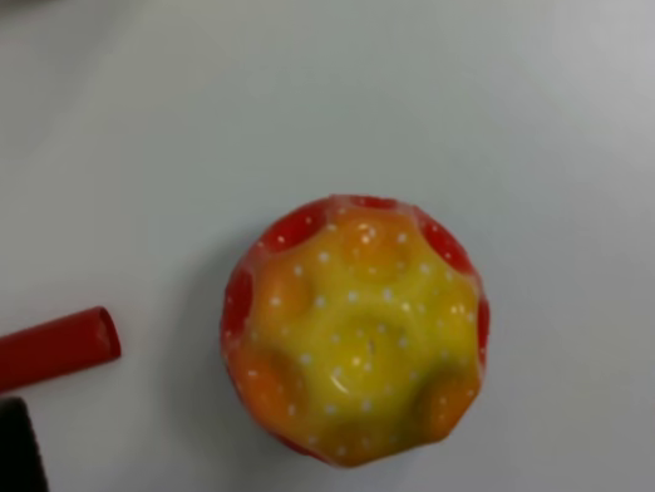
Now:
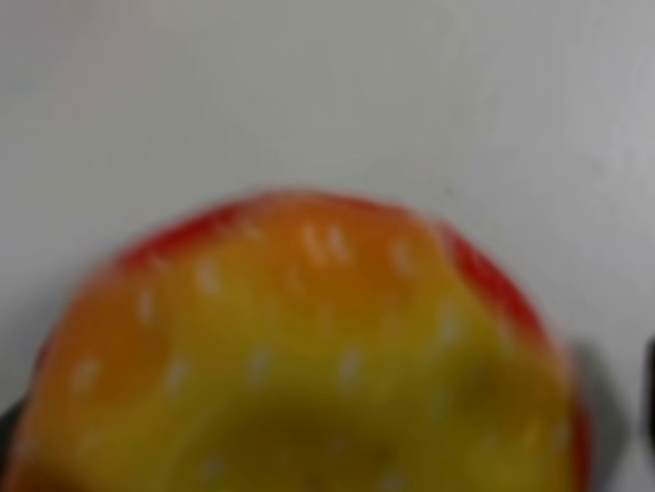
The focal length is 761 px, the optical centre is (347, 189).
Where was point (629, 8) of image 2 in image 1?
out of view
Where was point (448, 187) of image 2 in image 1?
out of view
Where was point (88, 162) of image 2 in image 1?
out of view
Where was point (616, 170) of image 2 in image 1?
out of view
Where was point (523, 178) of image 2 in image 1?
out of view
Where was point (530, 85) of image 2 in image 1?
out of view
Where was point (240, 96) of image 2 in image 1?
out of view
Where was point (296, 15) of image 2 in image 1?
out of view
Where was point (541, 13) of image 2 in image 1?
out of view
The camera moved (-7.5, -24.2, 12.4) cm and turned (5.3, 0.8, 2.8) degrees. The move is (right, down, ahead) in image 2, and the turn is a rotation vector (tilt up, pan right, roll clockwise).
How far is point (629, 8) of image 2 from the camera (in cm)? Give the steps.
In image 1: out of view, so can't triangulate
Estimated depth: about 14.2 cm
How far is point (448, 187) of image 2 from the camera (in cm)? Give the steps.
In image 1: out of view, so can't triangulate
Estimated depth: about 13.4 cm
